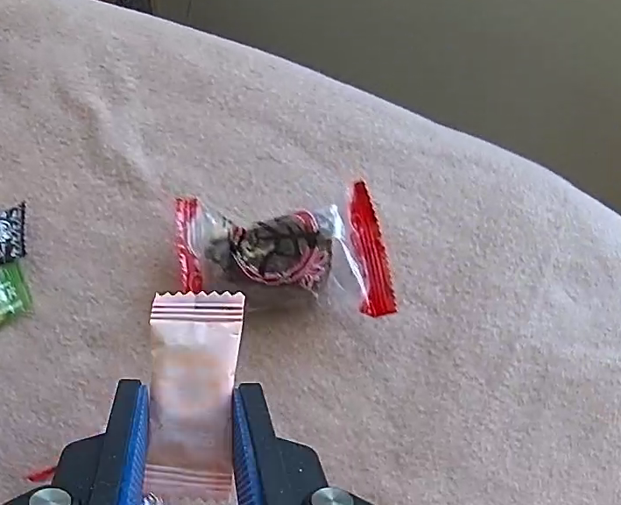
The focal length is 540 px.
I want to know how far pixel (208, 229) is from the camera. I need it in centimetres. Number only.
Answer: 21.3
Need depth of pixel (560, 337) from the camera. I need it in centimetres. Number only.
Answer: 22.5
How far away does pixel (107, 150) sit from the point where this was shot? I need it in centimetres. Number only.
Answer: 23.6
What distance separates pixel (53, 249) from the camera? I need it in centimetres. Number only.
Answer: 21.4
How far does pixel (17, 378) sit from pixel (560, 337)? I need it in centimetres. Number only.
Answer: 23.4
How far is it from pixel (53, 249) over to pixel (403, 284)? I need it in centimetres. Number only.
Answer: 15.1
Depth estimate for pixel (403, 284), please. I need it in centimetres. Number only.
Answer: 22.8
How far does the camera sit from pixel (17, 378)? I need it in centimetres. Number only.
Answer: 18.9
